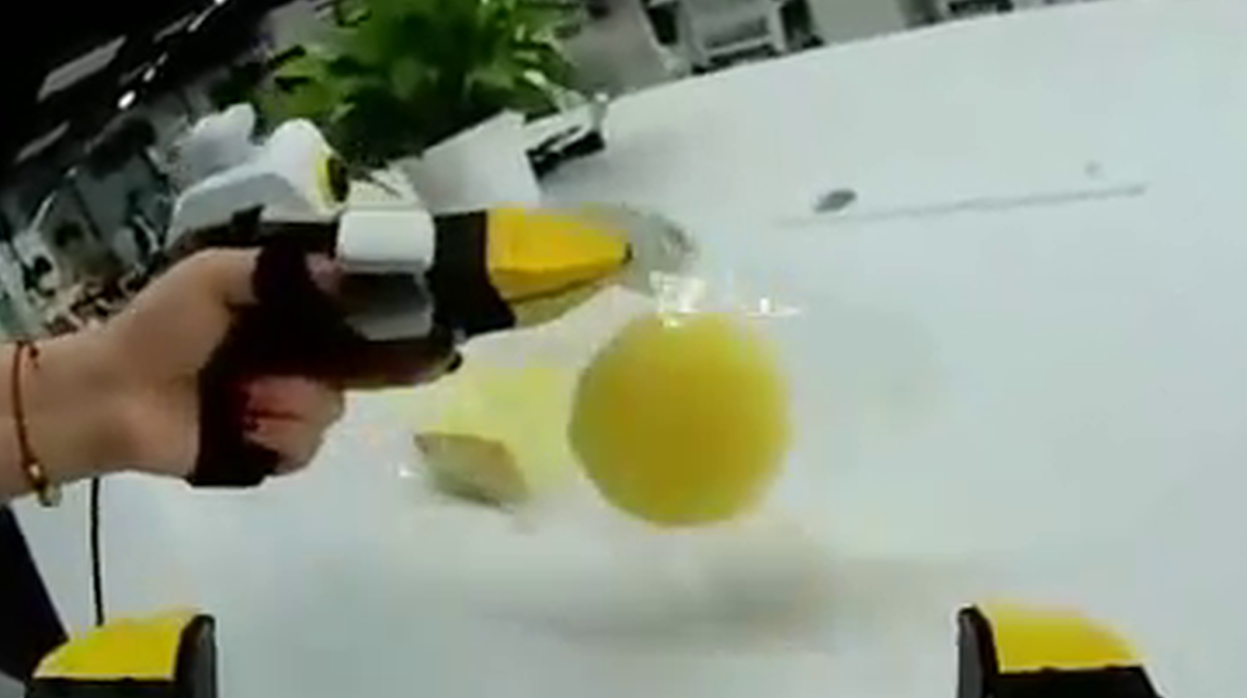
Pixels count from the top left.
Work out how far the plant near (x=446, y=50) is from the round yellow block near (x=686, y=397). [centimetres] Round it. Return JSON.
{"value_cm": 64}
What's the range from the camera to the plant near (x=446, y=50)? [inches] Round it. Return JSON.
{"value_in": 30}
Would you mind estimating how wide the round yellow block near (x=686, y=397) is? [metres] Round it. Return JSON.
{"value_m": 0.07}
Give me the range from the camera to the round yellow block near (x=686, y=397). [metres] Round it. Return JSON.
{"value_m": 0.24}
